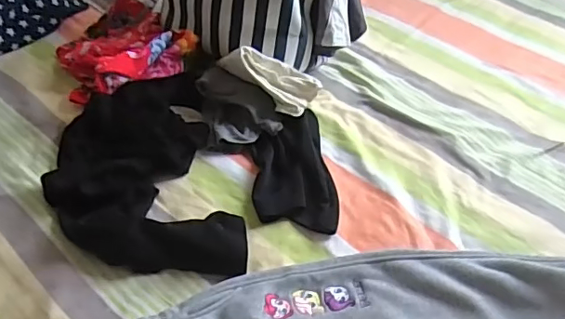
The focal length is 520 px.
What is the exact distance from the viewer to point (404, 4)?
126.0 cm

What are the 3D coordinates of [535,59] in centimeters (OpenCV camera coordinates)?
(54.2, -21.5, 110.7)

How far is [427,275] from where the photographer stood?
2.293ft

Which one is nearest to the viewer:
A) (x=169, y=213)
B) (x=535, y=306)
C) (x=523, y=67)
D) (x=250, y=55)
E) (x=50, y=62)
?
(x=535, y=306)

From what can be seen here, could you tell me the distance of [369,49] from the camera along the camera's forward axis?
1095 mm

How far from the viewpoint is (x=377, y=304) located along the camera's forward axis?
2.196ft

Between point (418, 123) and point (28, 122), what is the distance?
671 millimetres

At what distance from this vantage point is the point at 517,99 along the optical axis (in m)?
1.014

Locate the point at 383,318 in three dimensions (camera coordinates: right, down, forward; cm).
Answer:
(12.7, 20.0, 65.3)

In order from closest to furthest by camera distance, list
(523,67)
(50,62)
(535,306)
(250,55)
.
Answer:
(535,306) < (250,55) < (50,62) < (523,67)

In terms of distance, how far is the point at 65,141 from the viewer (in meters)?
0.822

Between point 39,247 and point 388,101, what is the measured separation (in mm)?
634

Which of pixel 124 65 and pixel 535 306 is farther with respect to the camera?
pixel 124 65

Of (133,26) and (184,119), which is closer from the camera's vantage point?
(184,119)

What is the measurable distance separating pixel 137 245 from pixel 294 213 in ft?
0.739

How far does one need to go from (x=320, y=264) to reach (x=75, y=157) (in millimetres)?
396

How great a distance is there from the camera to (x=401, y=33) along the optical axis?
44.82 inches

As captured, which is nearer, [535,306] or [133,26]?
[535,306]

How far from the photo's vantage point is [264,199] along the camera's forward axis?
785 mm

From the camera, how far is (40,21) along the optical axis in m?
1.041

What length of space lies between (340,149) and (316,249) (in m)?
0.213

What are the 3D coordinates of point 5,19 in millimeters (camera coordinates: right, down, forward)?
(-523, -264, 993)

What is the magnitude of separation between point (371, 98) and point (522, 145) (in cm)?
27.8
